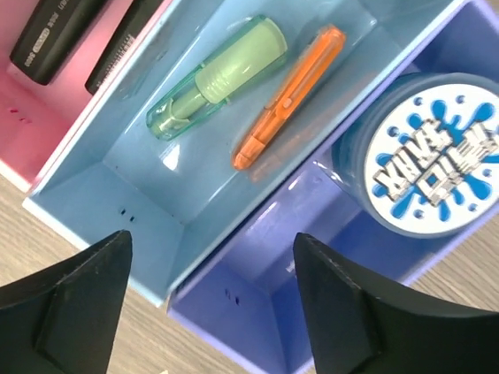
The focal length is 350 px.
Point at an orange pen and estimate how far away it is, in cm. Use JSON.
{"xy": [325, 49], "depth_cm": 16.2}
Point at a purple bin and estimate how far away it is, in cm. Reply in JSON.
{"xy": [238, 301], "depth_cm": 19.9}
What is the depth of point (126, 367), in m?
0.26
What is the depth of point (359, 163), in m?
0.13
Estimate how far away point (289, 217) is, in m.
0.22
